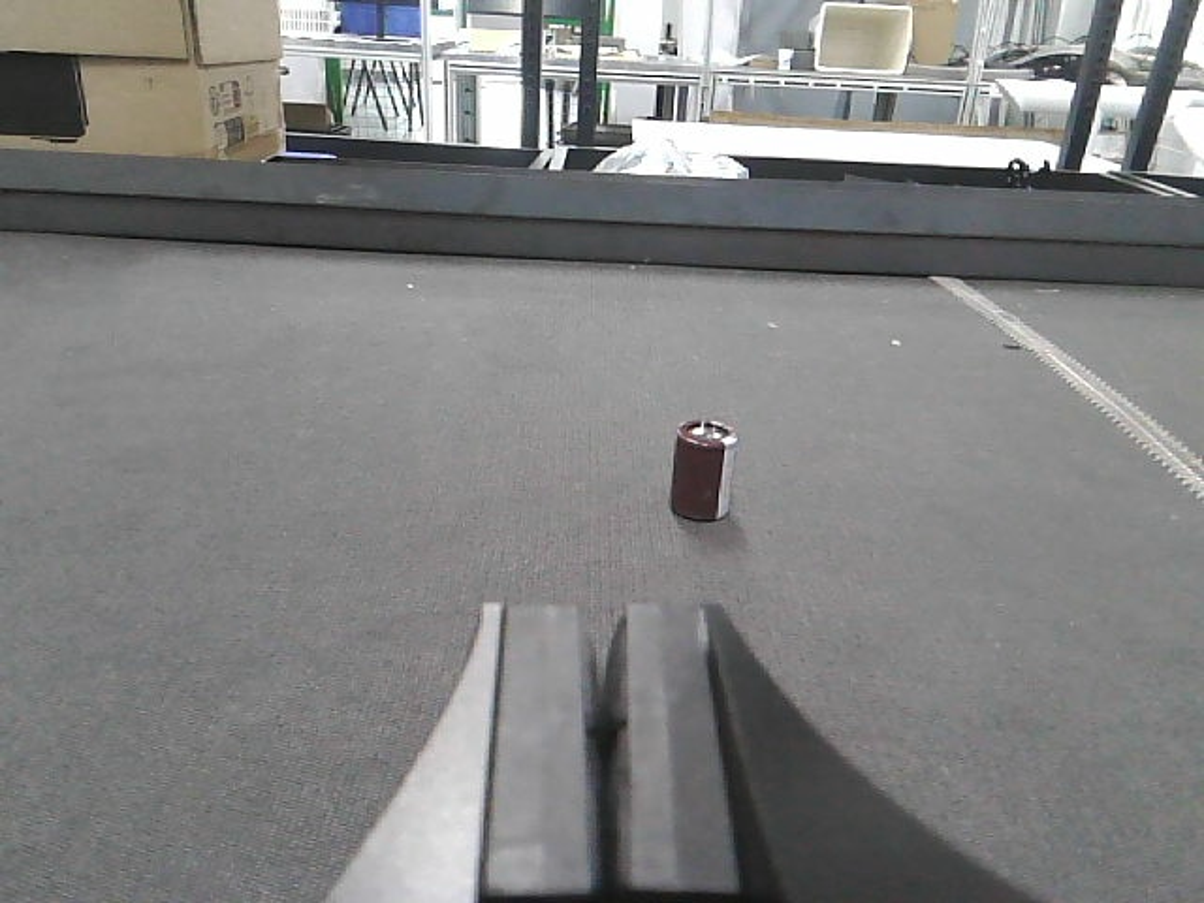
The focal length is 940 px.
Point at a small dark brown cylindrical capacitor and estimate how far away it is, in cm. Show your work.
Pixel: (706, 473)
Edge pixels: (696, 521), (708, 421)
Apparent size = √((708 - 696)² + (521 - 421)²) = 101 px
Actual size ≈ 5.0 cm
Distance = focal length × actual size / apparent size = 940 × 5.0 / 101 = 46.5 cm
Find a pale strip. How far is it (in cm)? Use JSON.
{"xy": [1082, 377], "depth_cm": 67.0}
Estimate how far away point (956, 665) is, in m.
0.368
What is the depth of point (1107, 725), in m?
0.341
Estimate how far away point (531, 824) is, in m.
0.080
